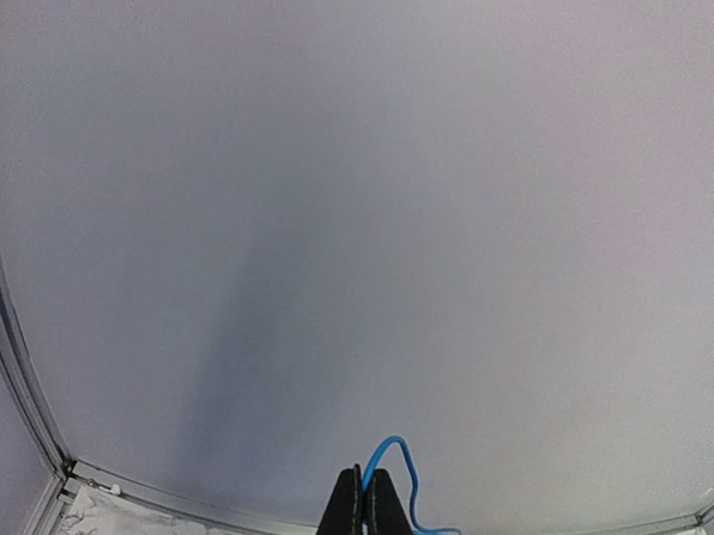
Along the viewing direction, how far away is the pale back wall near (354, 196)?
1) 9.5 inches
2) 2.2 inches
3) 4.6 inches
1
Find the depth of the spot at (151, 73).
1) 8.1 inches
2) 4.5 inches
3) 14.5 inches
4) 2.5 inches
1
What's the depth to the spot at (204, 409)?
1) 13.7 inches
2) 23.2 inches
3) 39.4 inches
1
